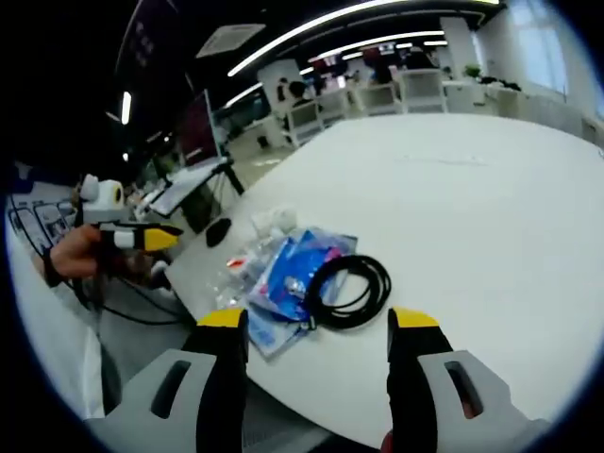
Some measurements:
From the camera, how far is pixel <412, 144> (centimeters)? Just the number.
55.4
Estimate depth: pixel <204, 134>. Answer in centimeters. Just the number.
54.5
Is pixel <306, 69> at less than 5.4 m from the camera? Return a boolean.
true
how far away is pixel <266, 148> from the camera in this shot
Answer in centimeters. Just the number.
416.6
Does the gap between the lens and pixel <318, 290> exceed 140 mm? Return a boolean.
true
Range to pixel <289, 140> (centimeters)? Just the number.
248.0
